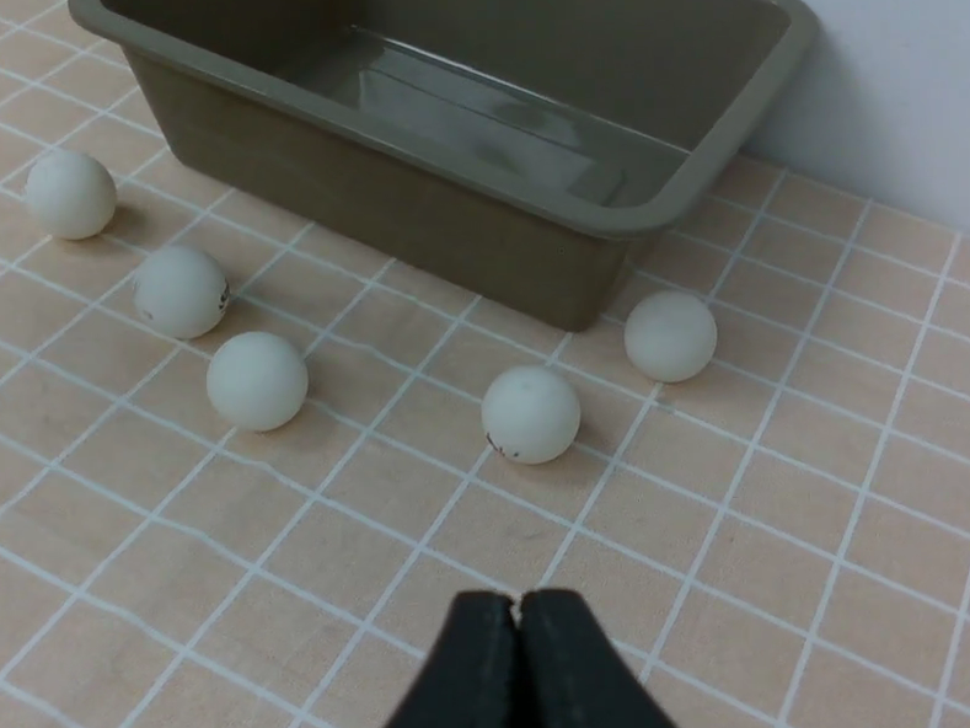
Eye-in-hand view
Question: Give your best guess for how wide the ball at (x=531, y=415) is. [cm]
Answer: 4 cm.

